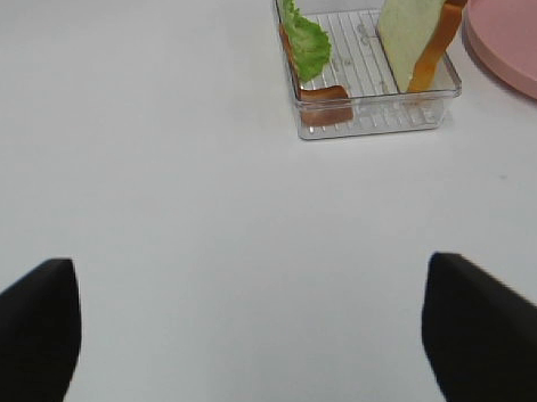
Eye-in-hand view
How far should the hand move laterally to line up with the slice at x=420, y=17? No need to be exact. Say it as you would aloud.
Six inches to the right.

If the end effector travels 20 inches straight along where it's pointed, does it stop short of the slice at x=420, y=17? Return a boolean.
False

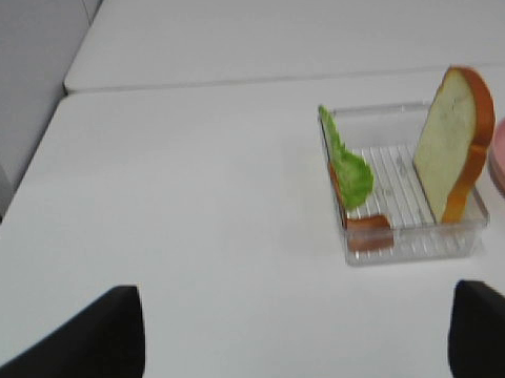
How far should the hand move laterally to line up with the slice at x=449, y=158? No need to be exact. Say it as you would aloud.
Six inches to the right.

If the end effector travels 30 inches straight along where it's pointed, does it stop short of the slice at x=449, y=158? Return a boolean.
False

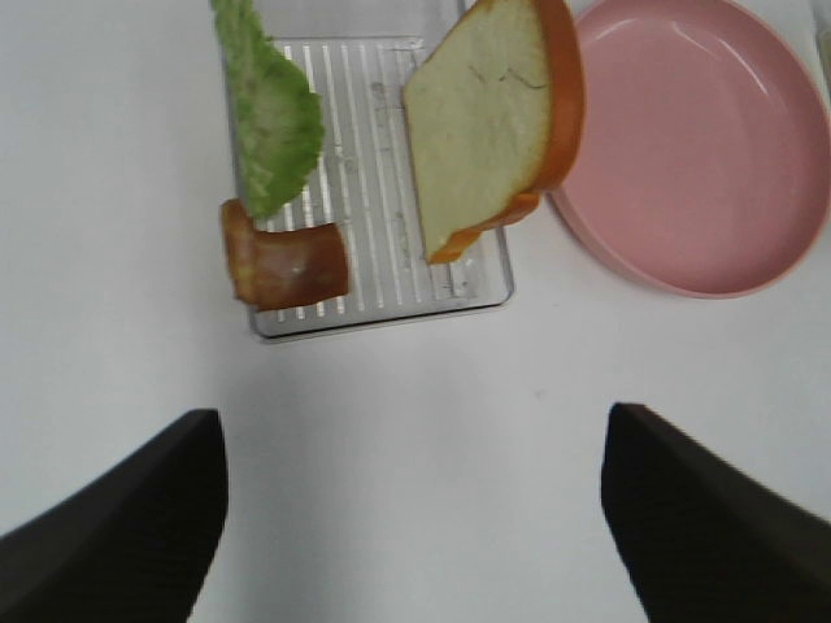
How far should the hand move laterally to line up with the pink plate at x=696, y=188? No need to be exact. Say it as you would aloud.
Seven inches to the right.

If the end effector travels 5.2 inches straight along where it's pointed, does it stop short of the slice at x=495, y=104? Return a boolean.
True

